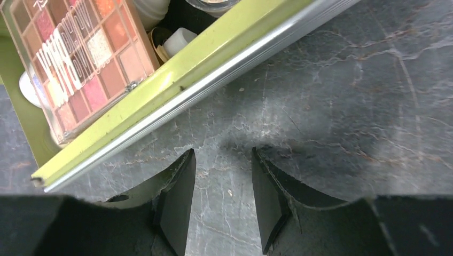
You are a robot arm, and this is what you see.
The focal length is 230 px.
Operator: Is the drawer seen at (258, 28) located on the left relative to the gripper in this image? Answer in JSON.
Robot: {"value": false}
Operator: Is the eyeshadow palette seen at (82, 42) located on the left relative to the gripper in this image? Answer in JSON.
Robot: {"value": true}
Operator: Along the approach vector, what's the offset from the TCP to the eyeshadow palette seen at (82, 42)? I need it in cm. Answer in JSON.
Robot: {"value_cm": 4.0}
